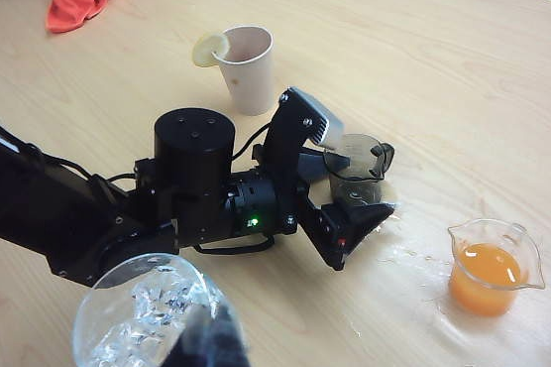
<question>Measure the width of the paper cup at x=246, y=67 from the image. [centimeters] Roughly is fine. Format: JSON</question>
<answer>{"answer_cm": 6}</answer>
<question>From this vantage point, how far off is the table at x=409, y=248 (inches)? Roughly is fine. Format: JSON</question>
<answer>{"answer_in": 16}</answer>
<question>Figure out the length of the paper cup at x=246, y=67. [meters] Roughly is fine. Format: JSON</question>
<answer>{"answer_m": 0.11}</answer>
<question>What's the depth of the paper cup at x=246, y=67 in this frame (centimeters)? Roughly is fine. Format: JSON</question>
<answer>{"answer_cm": 51}</answer>
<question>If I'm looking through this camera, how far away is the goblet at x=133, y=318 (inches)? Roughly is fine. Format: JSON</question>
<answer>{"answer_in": 9}</answer>
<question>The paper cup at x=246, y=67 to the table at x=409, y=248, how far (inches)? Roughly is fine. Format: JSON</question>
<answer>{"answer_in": 10}</answer>
